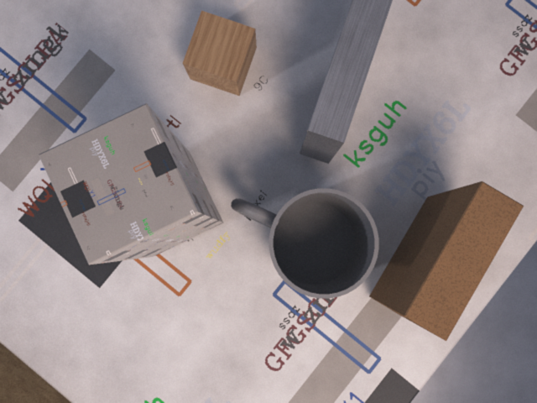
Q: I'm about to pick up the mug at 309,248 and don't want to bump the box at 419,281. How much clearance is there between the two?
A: around 26 millimetres
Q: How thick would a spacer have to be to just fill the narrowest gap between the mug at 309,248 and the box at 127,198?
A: around 14 millimetres
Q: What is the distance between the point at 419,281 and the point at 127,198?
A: around 196 millimetres
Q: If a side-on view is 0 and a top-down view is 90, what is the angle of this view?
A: around 86°
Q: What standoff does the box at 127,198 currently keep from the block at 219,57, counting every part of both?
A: around 62 millimetres
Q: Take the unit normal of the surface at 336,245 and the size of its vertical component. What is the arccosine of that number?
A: around 0°
